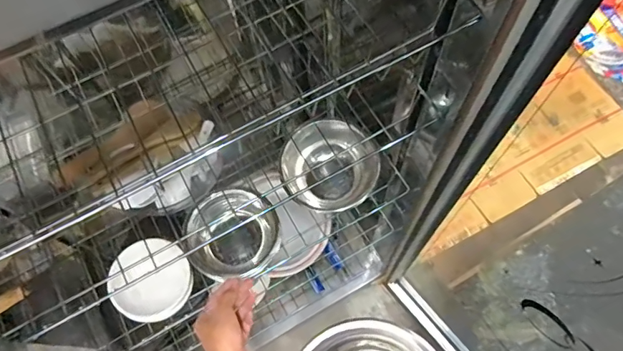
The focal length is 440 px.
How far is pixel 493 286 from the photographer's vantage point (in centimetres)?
142.7

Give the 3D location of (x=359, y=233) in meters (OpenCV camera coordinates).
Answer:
(0.140, 0.166, 1.259)

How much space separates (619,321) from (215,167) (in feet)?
4.665

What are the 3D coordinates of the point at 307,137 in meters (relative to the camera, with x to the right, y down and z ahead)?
(-0.007, -0.067, 0.775)

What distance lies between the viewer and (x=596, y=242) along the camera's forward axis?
147.5 cm

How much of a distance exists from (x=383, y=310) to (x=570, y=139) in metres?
0.906

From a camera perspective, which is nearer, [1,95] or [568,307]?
[1,95]

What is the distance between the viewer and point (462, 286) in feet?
4.604

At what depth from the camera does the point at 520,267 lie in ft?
4.722

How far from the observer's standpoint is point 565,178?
1.543 metres

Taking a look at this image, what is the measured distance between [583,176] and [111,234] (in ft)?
5.032

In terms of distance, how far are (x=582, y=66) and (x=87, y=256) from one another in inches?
69.99

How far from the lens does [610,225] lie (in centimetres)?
149.2

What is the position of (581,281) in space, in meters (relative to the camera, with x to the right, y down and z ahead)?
(0.849, 0.333, 1.372)

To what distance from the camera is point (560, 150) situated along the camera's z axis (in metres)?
1.556

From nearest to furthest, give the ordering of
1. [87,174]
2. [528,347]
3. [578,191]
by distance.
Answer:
1. [87,174]
2. [528,347]
3. [578,191]

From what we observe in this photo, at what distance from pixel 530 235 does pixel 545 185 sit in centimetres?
20.2

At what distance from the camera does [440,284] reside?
142.7 centimetres

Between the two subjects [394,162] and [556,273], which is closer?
[394,162]

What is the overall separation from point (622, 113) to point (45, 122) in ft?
6.115

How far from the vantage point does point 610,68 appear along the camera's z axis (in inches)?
62.96

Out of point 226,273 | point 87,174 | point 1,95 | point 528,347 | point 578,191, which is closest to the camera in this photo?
point 226,273

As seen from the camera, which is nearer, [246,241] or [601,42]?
[246,241]
